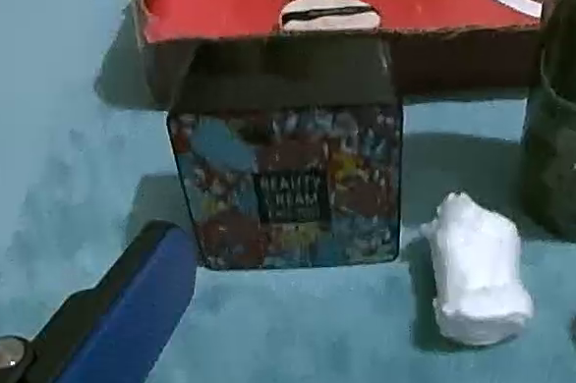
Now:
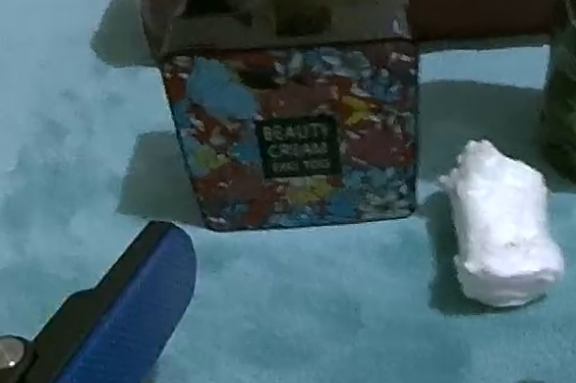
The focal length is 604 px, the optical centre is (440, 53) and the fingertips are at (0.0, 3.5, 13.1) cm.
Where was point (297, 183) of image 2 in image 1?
[289, 228]
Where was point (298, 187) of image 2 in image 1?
[290, 231]
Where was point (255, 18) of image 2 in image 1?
[254, 79]
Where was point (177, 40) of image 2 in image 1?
[182, 100]
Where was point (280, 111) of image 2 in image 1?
[276, 165]
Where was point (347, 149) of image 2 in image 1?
[336, 200]
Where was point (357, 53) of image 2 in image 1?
[347, 115]
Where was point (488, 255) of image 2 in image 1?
[463, 299]
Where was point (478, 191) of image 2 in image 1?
[456, 240]
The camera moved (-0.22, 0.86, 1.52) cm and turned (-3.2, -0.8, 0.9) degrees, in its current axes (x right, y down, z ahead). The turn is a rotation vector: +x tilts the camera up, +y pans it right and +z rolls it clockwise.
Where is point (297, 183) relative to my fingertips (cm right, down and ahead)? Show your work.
Match in image 1: (289, 228)
Lens distortion: too large to triangulate
Depth ≈ 17.0 cm
Right of the camera ≈ -4.2 cm
Down from the camera ≈ 3.8 cm
From the fingertips = (right, down, depth) - fingertips = (-4.2, 3.8, 17.0) - (0.0, 3.5, 13.1) = (-4.2, 0.3, 3.9) cm
If I closed now, would that point be between the fingertips? no
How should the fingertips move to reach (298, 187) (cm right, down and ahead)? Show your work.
Match in image 1: (290, 231)
Lens distortion: too large to triangulate
Depth ≈ 17.1 cm
Right of the camera ≈ -4.2 cm
Down from the camera ≈ 3.9 cm
From the fingertips = (right, down, depth) - fingertips = (-4.2, 3.9, 17.1) - (0.0, 3.5, 13.1) = (-4.2, 0.4, 4.0) cm
If I closed now, would that point be between the fingertips? no
